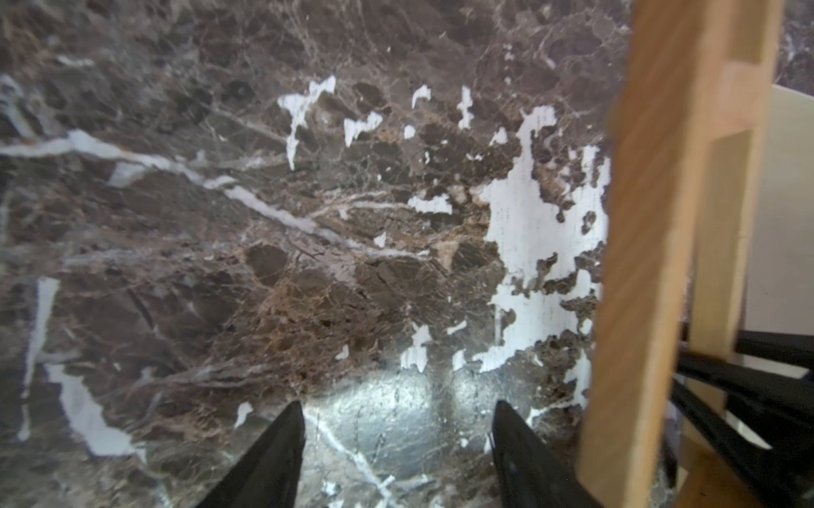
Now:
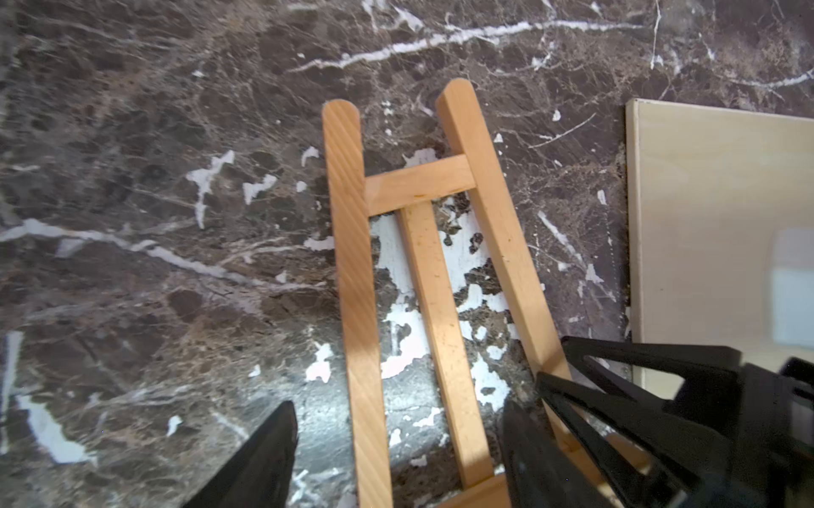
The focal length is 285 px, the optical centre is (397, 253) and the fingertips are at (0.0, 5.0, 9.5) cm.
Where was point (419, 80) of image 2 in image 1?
[543, 24]
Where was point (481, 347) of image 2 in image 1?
[585, 342]
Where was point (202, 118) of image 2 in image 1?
[302, 31]
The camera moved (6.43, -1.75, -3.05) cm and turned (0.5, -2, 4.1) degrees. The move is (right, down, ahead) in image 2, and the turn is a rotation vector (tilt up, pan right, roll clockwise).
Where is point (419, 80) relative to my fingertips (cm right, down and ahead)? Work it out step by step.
In image 1: (543, 24)
Lens distortion: small
Corrected for the turn = (543, 24) rotated by (-0.5, 2, -4.1) degrees = (538, 14)
Parallax in x = 538 - 419 = 119 px
Pixels from centre = 538 - 397 = 141 px
Depth = (focal length * move right - pixels from centre * move ahead) / parallax = (285 * 6.43 - 141 * (-3.05)) / 119 = (1832.55 - (-430.05)) / 119 = 2262.6 / 119 = 19.0 cm
Right of the camera: about 1.5 cm
Down from the camera: about -10.8 cm
Offset = (right, down, depth) - fingertips = (1.5, -10.8, 19.0) - (0.0, 5.0, 9.5) = (1.5, -15.8, 9.5) cm
Between the fingers? no
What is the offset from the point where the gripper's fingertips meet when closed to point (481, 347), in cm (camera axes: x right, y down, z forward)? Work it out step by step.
In image 1: (585, 342)
Lens distortion: small
Corrected for the turn = (585, 342) rotated by (-0.5, 2, -4.1) degrees = (606, 333)
Parallax in x = 606 - 481 = 125 px
Pixels from centre = 606 - 397 = 209 px
Depth = (focal length * move right - pixels from centre * move ahead) / parallax = (285 * 6.43 - 209 * (-3.05)) / 125 = (1832.55 - (-637.45)) / 125 = 2470 / 125 = 19.8 cm
Right of the camera: about 5.8 cm
Down from the camera: about 6.1 cm
Offset = (right, down, depth) - fingertips = (5.8, 6.1, 19.8) - (0.0, 5.0, 9.5) = (5.8, 1.1, 10.3) cm
Between the fingers? no
